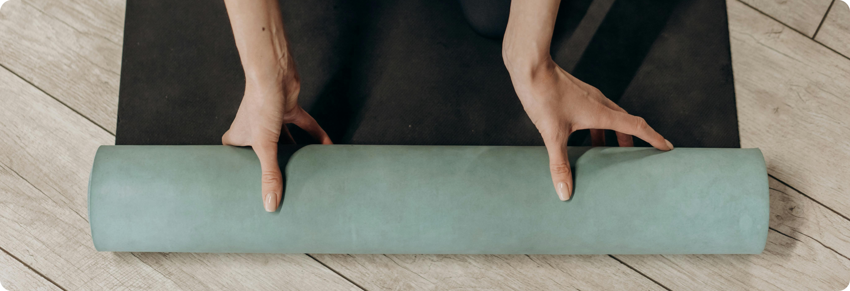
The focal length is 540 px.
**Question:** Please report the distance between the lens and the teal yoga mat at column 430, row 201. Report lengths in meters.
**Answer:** 0.496 meters.

